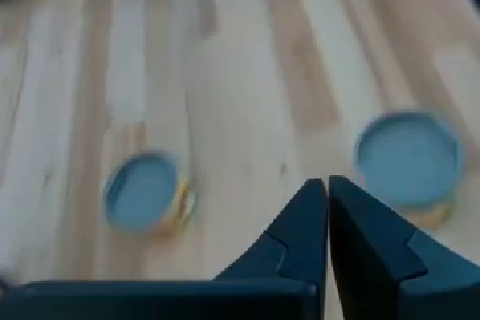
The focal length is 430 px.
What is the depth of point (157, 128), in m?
0.399
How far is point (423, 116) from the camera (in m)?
0.270
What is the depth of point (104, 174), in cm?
38.7
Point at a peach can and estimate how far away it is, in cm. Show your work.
Pixel: (406, 156)
Edges: (365, 129), (453, 188)
Apparent size = √((453 - 365)² + (188 - 129)²) = 106 px
Actual size ≈ 6.4 cm
Depth = focal length · actual size / apparent size = 430 · 6.4 / 106 = 26.0 cm
